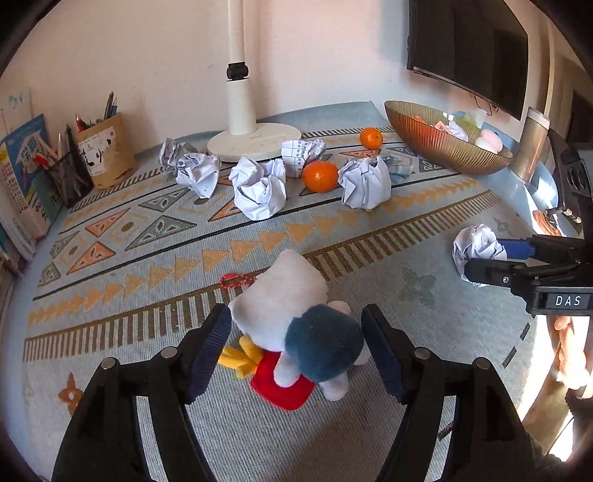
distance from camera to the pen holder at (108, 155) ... 25.6 centimeters
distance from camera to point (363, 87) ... 43.3 centimeters
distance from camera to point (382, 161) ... 20.3 centimeters
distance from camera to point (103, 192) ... 28.7 centimeters
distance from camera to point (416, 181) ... 27.5 centimeters
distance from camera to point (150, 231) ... 21.2 centimeters
